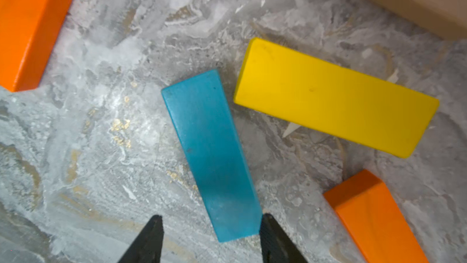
[request] What is the distance between the camera and the yellow block? (in metres)
[reply] 0.091
[request] What's the biggest dimension of the yellow block? (in metres)
[reply] 0.092
[request] Say the depth of the orange bar located at [361, 200]. (in metres)
[reply] 0.105
